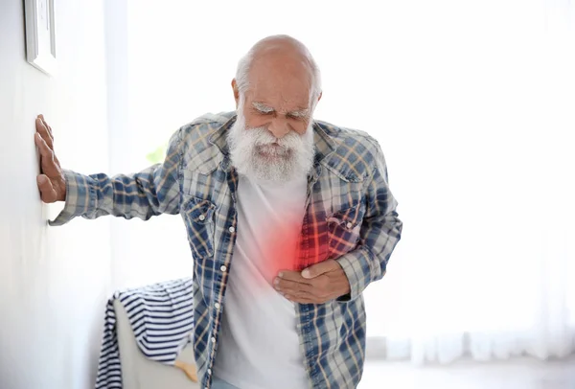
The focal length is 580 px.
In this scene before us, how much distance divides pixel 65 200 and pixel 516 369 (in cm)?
288

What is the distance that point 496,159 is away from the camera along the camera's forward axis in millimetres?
3428

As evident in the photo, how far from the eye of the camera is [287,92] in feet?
4.58

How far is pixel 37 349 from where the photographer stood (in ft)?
4.32

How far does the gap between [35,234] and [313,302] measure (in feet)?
2.13

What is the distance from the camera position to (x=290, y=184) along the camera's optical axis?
1.52m

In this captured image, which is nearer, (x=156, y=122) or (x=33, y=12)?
(x=33, y=12)

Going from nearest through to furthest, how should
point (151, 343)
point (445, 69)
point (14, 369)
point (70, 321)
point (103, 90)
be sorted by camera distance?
1. point (14, 369)
2. point (70, 321)
3. point (151, 343)
4. point (103, 90)
5. point (445, 69)

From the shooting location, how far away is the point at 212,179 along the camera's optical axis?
1.49 m

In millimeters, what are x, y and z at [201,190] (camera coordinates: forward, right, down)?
(1486, -218, -11)

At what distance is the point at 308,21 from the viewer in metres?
3.19

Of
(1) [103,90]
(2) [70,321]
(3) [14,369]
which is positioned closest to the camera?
(3) [14,369]

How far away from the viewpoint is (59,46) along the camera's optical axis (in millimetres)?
1578

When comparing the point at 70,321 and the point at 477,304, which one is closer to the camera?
the point at 70,321

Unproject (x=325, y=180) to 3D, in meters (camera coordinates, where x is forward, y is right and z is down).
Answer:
(1.51, 0.10, -0.04)

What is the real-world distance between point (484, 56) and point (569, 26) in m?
0.52

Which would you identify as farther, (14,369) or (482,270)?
(482,270)

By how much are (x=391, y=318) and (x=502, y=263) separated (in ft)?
2.43

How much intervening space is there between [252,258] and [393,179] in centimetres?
205

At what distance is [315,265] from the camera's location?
4.65 ft

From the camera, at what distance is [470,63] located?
3.36 metres

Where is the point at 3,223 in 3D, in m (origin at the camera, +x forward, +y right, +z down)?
(1.05, -0.51, 0.05)

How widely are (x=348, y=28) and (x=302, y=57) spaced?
1.90 m
